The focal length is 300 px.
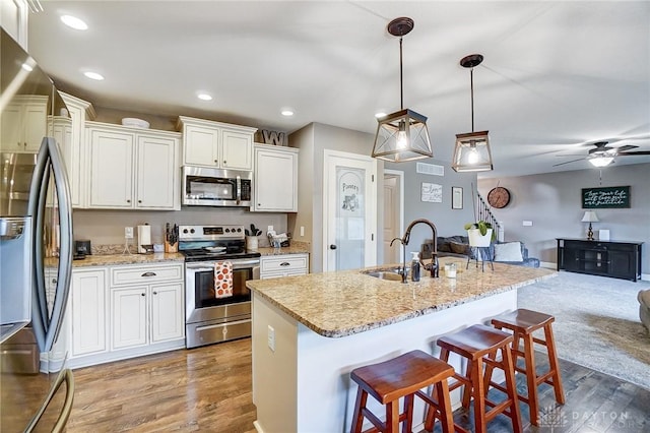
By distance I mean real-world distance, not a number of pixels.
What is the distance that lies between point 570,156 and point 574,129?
6.93 feet

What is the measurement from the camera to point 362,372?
1392 mm

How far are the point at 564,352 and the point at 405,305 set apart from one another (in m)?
2.64

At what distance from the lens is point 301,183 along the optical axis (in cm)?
396

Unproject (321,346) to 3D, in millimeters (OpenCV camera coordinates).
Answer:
(-18, 644, 1479)

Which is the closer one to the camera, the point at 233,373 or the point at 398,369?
the point at 398,369

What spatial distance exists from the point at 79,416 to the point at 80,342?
789 mm

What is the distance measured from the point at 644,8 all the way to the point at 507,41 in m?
0.66

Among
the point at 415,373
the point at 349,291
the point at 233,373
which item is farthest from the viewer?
the point at 233,373

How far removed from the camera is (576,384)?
7.86 feet

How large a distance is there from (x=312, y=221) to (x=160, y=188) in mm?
1729

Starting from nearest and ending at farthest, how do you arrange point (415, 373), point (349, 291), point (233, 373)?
point (415, 373) < point (349, 291) < point (233, 373)

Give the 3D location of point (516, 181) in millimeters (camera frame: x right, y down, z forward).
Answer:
(5477, -1002, 8508)

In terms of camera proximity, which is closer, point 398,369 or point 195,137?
point 398,369

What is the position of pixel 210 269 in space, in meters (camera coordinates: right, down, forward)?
(-1.19, 0.55, 3.09)

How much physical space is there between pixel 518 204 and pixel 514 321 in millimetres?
7732

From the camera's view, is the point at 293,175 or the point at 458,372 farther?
the point at 293,175

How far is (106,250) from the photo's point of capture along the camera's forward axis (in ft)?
10.5

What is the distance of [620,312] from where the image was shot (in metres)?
4.17

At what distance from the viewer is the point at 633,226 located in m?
6.57

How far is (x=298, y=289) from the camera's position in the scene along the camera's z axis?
178cm

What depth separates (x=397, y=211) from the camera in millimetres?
5582

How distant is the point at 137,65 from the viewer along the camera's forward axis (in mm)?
2352
